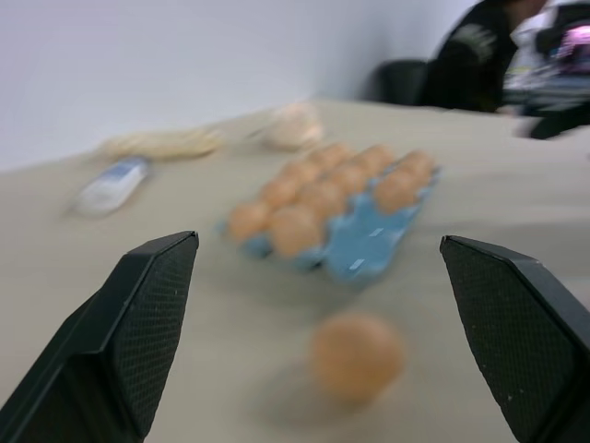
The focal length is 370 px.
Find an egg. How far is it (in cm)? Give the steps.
Pixel: (296, 231)
Edges: (271, 240), (317, 219)
Size in pixels = √((317 − 271)² + (240 − 219)²) = 51 px
Real size ≈ 3.6 cm
Distance = focal length × real size / size in pixels = 370 × 3.6 / 51 = 26.1 cm
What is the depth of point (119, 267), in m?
0.072
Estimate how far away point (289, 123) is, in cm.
58.2
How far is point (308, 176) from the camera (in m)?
0.352
